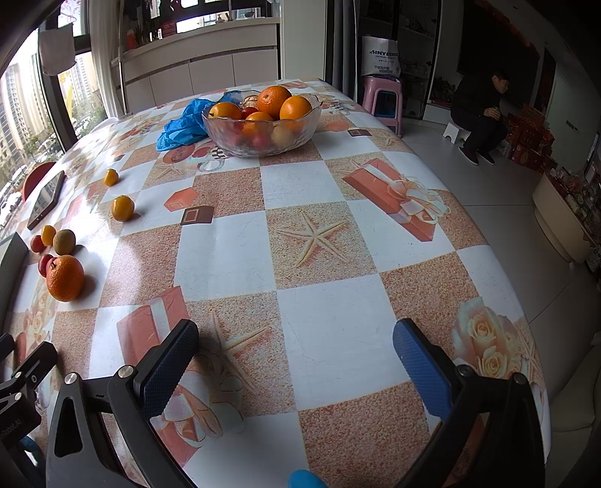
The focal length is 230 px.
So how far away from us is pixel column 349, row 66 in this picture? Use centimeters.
108.1 centimeters.
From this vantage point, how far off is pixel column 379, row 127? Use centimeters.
26.5 centimeters.
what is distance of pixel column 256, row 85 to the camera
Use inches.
18.3 inches.
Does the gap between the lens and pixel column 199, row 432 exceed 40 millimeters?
Yes.
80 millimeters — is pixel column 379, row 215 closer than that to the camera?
No.
